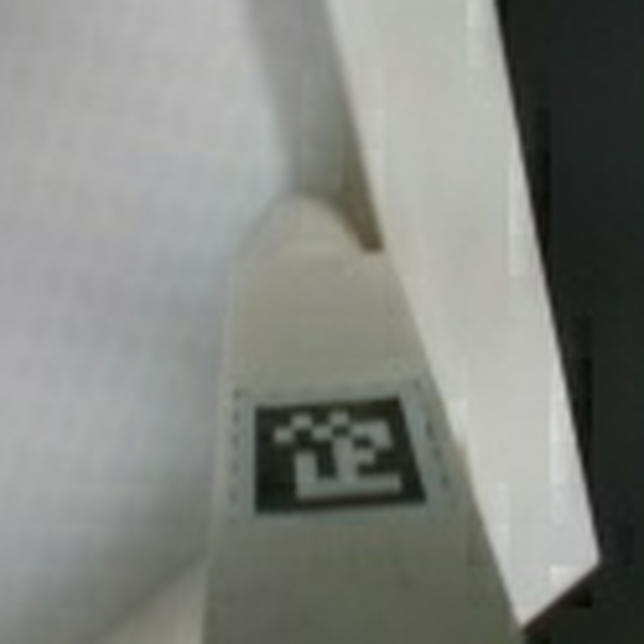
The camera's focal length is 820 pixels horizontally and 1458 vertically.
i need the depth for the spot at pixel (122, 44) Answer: 17.4 centimeters
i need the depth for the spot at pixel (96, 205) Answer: 17.9 centimeters
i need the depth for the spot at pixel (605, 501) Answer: 20.2 centimeters
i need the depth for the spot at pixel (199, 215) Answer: 18.1 centimeters
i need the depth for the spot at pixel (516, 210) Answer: 15.8 centimeters
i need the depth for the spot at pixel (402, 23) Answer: 15.1 centimeters
